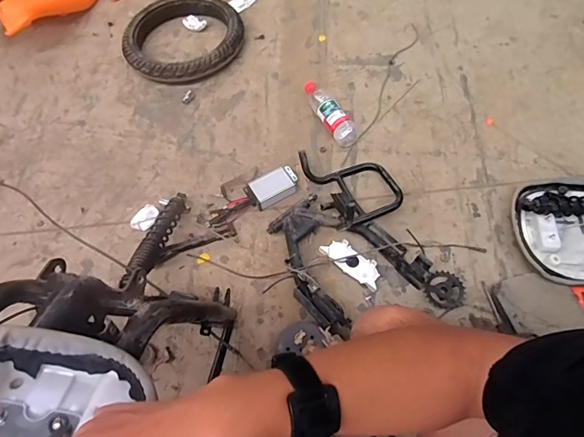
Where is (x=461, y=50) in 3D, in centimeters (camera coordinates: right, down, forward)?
(51.5, -50.9, 123.6)

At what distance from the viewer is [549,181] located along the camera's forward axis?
98.6cm

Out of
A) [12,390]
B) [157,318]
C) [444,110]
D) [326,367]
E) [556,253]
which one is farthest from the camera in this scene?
[444,110]

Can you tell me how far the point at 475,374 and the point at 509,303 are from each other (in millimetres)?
633

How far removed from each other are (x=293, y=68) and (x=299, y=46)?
0.09 metres

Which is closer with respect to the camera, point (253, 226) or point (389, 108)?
point (253, 226)

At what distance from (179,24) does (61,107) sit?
1.487 feet

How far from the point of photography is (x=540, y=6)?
129.4cm

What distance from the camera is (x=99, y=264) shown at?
3.184 ft

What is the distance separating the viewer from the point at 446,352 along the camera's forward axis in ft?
1.01

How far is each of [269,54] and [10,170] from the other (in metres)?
0.80

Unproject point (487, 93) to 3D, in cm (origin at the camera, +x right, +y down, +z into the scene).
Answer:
(55.2, -35.1, 114.5)

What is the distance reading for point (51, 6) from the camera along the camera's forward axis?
50.30 inches

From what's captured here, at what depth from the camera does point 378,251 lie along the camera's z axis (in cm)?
92.7

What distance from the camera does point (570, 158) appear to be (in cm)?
103.4

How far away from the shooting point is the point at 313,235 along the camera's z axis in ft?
3.16

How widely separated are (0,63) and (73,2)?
30.2cm

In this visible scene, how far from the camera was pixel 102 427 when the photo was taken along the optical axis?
259 millimetres

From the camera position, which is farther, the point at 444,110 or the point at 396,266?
the point at 444,110

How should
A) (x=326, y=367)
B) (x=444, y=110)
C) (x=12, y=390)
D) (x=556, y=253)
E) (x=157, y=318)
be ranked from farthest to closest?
(x=444, y=110), (x=556, y=253), (x=157, y=318), (x=12, y=390), (x=326, y=367)

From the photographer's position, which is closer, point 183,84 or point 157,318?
point 157,318

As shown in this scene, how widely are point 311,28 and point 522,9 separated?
683mm

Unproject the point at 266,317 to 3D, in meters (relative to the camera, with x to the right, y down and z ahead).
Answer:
(-0.054, 0.215, 0.886)
